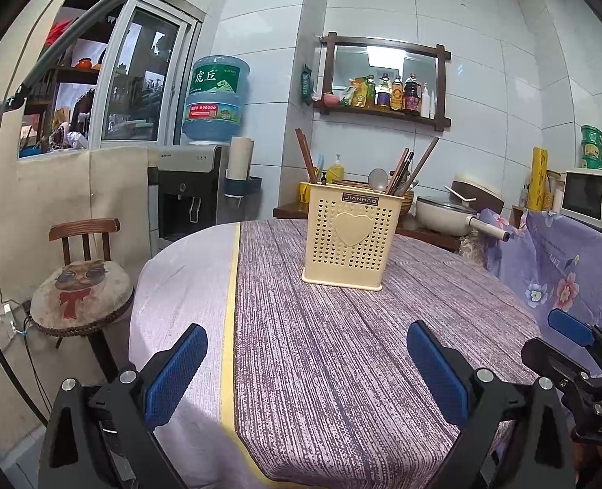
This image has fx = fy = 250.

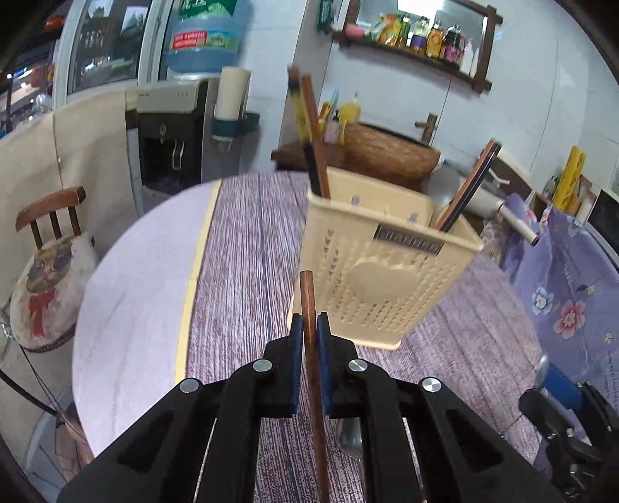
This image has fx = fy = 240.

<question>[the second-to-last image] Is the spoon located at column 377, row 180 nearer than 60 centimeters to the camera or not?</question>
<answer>yes</answer>
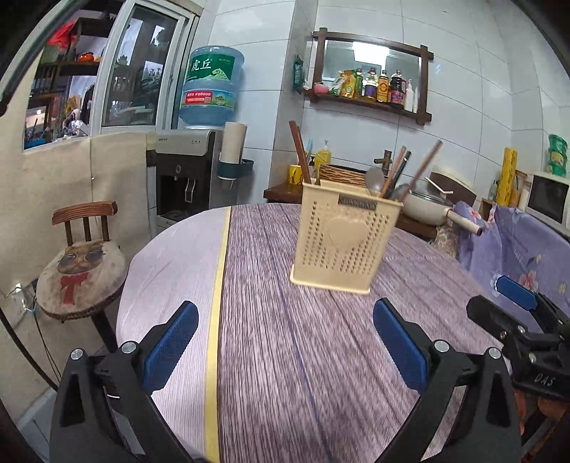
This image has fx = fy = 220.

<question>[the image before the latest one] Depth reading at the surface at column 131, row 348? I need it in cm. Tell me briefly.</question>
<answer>Close to 17.9 centimeters.</answer>
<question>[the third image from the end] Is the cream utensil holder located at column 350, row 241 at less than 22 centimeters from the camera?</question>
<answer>no</answer>
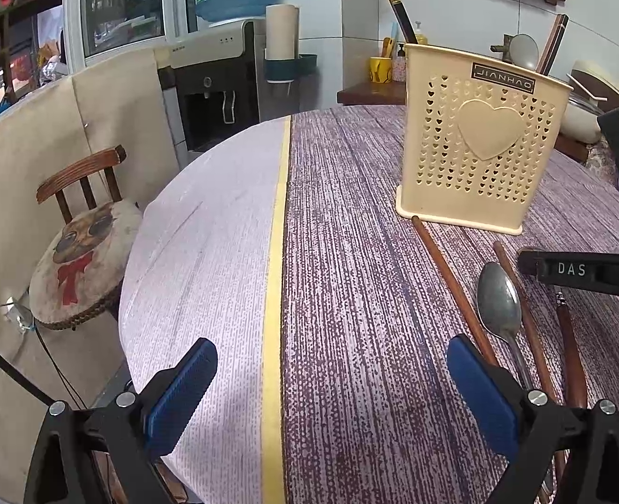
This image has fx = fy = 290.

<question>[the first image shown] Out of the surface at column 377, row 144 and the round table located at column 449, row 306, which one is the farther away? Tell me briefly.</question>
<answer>The surface at column 377, row 144 is the farther one.</answer>
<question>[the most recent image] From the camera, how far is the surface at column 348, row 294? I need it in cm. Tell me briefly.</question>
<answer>Close to 19.2 centimeters.</answer>
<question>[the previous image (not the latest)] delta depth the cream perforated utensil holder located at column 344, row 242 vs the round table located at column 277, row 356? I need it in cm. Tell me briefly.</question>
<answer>That's about 9.0 centimeters.</answer>
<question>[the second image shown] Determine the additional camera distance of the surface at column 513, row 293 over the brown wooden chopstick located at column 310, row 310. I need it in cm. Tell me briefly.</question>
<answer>That's about 26.0 centimeters.</answer>
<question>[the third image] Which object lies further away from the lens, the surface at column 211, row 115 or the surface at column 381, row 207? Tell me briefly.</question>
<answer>The more distant is the surface at column 211, row 115.</answer>
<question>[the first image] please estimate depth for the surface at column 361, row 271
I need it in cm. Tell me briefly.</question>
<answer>Roughly 38.4 centimeters from the viewpoint.</answer>
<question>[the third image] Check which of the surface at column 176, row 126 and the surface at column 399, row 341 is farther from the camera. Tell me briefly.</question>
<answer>The surface at column 176, row 126, by depth.</answer>
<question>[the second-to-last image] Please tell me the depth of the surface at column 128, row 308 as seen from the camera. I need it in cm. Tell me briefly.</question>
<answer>The surface at column 128, row 308 sits about 21.9 centimeters away.</answer>
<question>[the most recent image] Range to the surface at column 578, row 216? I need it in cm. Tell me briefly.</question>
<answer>Estimated at 24.7 centimeters.</answer>
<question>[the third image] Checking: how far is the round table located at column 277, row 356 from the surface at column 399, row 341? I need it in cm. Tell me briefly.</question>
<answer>roughly 16.4 centimeters</answer>
